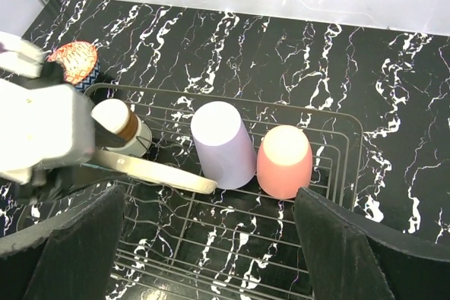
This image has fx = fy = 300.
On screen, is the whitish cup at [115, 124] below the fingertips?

No.

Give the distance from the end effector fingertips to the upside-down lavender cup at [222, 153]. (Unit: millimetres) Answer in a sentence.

From the end effector fingertips to the upside-down lavender cup at [222, 153] it is 210mm.

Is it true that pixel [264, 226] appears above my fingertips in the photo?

No.

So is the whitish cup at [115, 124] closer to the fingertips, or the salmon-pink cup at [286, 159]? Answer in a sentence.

If you compare the whitish cup at [115, 124] and the salmon-pink cup at [286, 159], the one nearest the gripper jaws is the salmon-pink cup.

